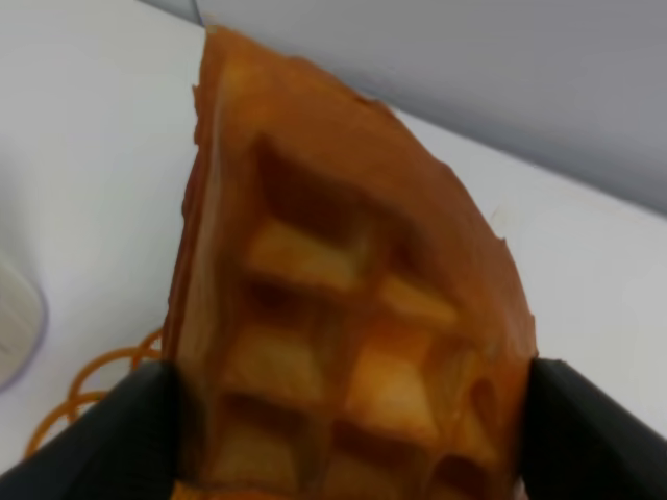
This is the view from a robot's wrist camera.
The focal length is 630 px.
Question: What's the z-distance of the waffle at [344, 333] from the camera? Round it. Tell me briefly.
Answer: Around 10cm.

Question: Guess how far point [117, 290] is from the lens. Round it. Tell me briefly.
Answer: About 28cm from the camera.

Question: Point [39, 117]: more than 20cm from the lens or not?
Answer: yep

Question: What's the camera depth reading for point [484, 200]? Round it. Tell me briefly.
Answer: Maybe 30cm.

